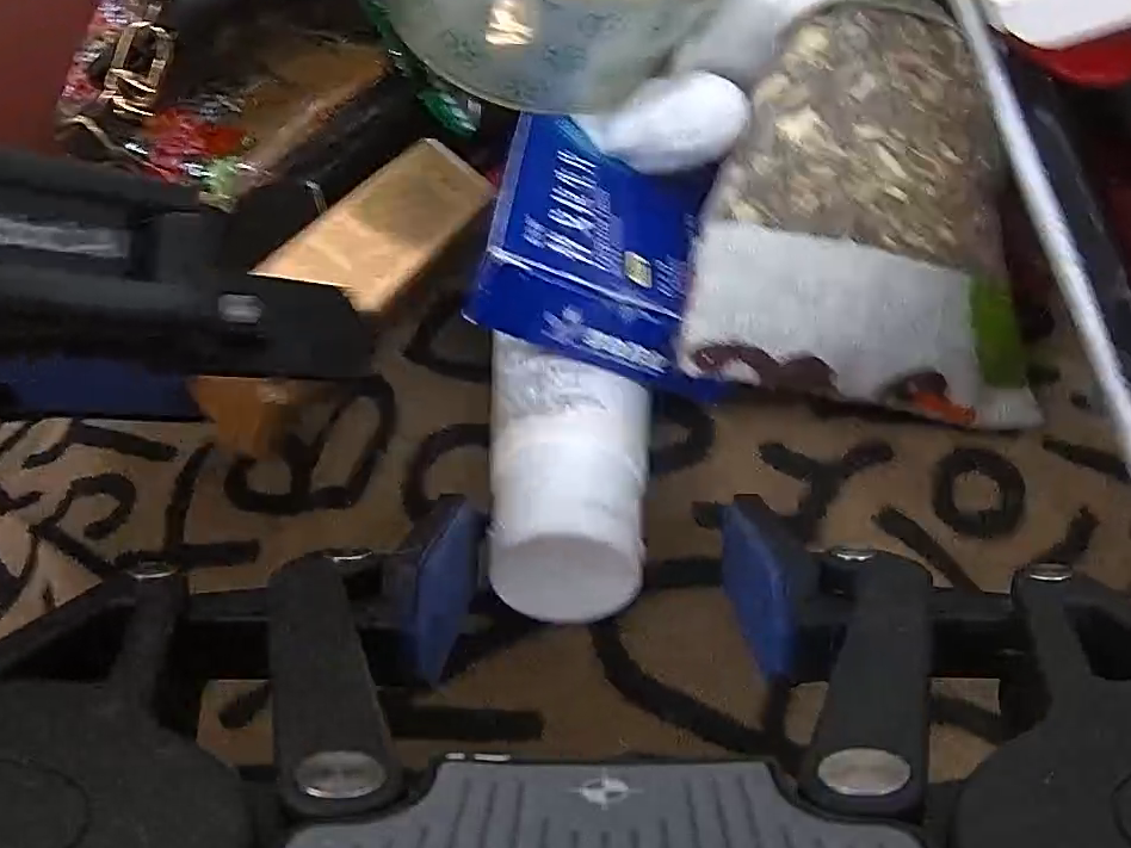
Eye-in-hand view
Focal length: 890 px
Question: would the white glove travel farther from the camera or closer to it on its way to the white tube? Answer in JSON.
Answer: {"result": "closer"}

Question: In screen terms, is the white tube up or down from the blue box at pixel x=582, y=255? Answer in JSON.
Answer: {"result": "down"}

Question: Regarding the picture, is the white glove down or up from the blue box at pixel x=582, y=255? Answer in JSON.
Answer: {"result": "up"}

